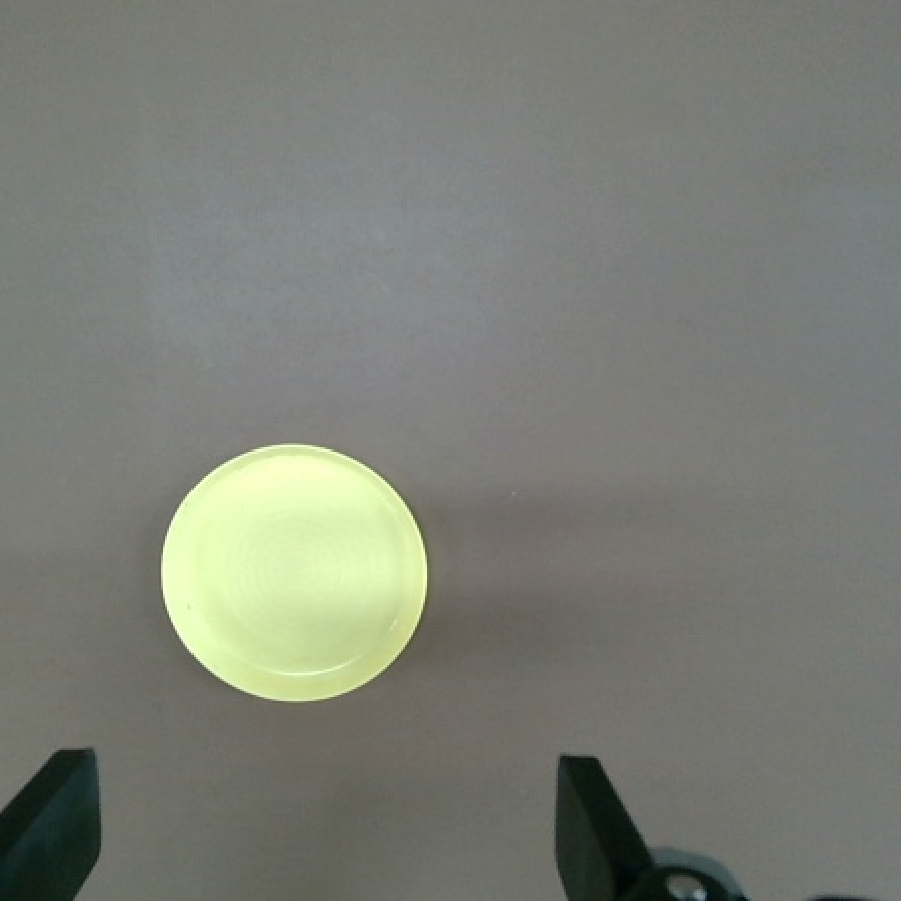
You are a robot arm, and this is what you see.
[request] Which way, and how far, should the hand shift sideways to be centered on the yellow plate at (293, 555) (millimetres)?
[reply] From here, 52mm to the left.
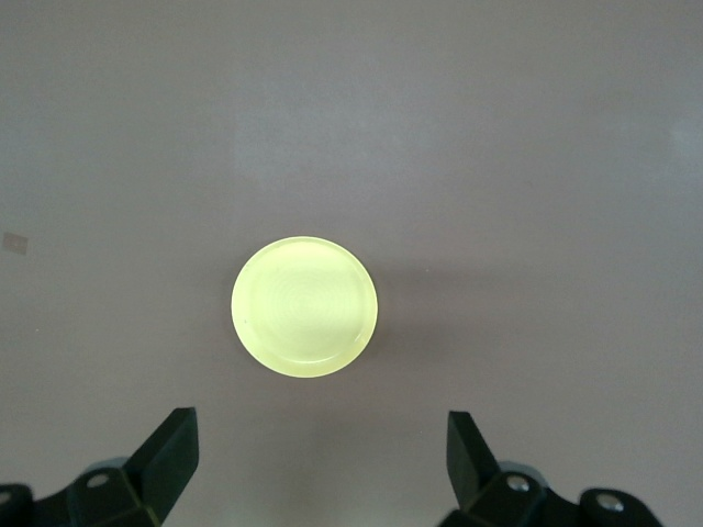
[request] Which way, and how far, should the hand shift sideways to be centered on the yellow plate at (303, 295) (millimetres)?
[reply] From here, 51mm to the left.
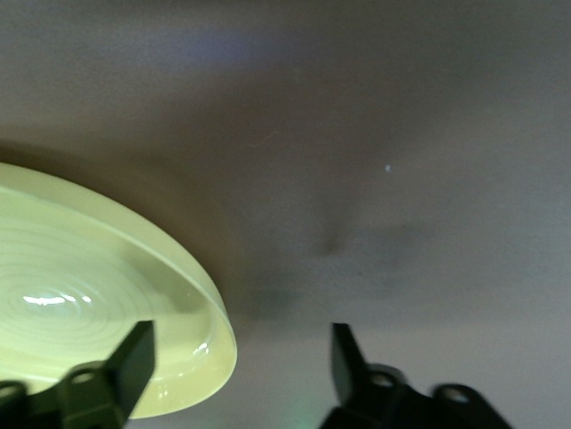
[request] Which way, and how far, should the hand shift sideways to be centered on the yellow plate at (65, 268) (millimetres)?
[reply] From here, 73mm to the left.
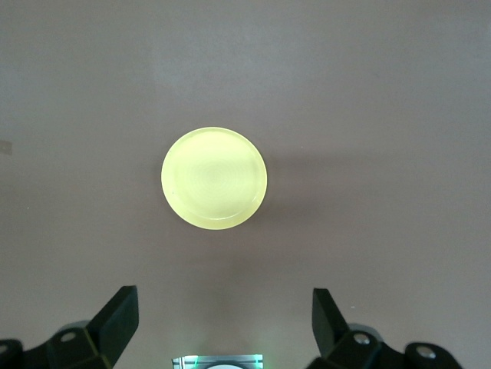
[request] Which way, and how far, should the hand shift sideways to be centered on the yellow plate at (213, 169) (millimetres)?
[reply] From here, 46mm to the left.
